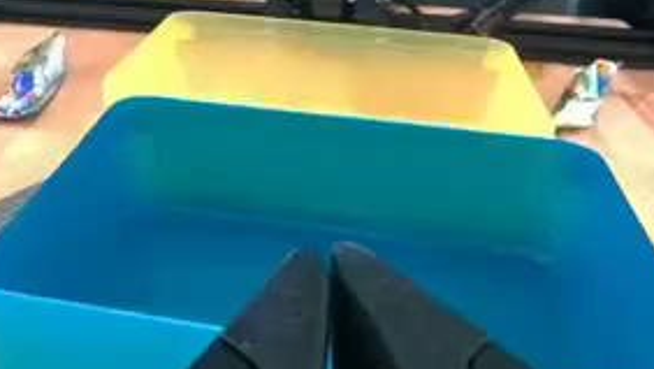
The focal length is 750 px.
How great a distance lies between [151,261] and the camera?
1.283ft

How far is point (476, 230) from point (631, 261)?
4.27 inches

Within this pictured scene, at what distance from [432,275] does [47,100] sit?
1.083 ft

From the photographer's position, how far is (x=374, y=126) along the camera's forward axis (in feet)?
1.343

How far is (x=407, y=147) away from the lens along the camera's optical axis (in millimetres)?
414

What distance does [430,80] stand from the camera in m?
0.588

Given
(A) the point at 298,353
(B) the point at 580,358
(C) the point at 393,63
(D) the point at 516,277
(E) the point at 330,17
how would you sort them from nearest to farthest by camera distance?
1. (A) the point at 298,353
2. (B) the point at 580,358
3. (D) the point at 516,277
4. (C) the point at 393,63
5. (E) the point at 330,17

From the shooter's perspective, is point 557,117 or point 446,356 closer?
point 446,356

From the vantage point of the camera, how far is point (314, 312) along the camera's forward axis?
0.267 ft

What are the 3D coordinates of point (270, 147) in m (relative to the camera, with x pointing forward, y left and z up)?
(0.419, 0.033, 0.021)

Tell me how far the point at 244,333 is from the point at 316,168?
0.348 meters

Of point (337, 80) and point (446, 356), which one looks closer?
point (446, 356)

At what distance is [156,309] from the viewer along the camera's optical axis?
35.8 cm

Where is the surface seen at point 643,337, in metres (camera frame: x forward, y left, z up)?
(0.311, -0.121, -0.059)

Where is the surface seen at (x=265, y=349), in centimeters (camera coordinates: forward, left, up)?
(7.2, 0.6, -1.6)

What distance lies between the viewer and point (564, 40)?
0.778m

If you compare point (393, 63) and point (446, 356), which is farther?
point (393, 63)

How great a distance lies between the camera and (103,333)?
246mm

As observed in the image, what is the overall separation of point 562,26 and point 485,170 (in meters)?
0.441

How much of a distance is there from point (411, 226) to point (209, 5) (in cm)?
46.2

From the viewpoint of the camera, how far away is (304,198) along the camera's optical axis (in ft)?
1.417

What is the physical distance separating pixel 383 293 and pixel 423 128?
0.327 meters

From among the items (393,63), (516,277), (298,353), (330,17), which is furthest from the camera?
(330,17)
